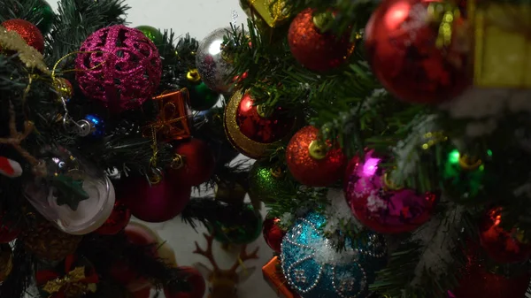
[INFO] the red glossy ball ornament @ [384, 198] depth: 522 mm
[INFO] farther target (the red matte ball ornament @ [154, 198], the clear glass ornament @ [66, 184]): The red matte ball ornament
[INFO] more distant: pixel [452, 126] or the silver glitter ball ornament @ [214, 62]: The silver glitter ball ornament @ [214, 62]
[INFO] the pine cone ornament @ [50, 242] observed depth: 650 mm
[INFO] the small green ornament @ [238, 227] or pixel [83, 29] nearer camera: Pixel [83, 29]
[INFO] lens-to-pixel [493, 178] distance: 503 mm
[INFO] pixel [270, 63] z distance from camera: 632 mm
